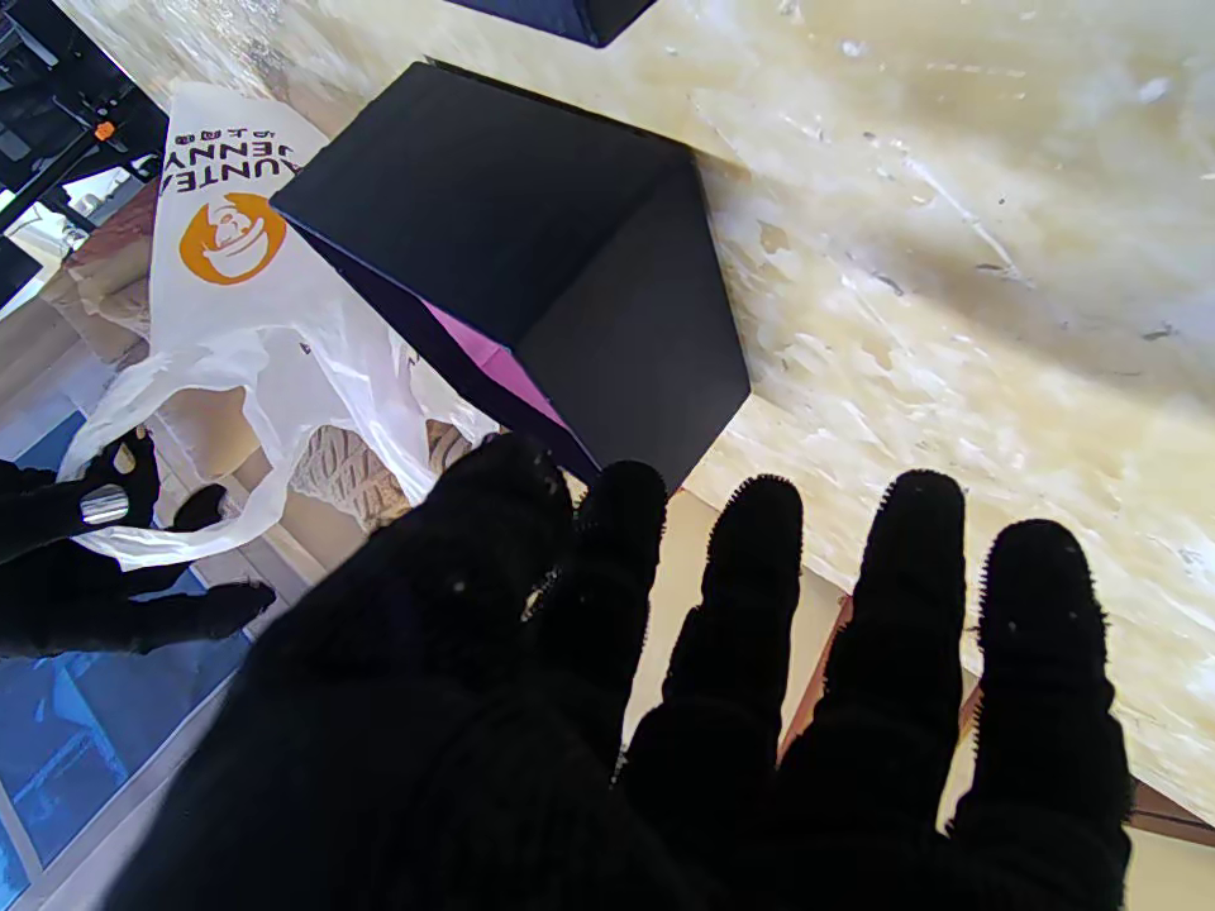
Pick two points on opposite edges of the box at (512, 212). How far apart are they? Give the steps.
True span ~ 17.6 cm
Edge pixels: (387, 87), (726, 426)
Span in the image = sqrt((726 - 387)**2 + (426 - 87)**2) = 479 px
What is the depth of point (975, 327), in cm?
17.4
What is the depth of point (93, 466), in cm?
31.1
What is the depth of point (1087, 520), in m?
0.21
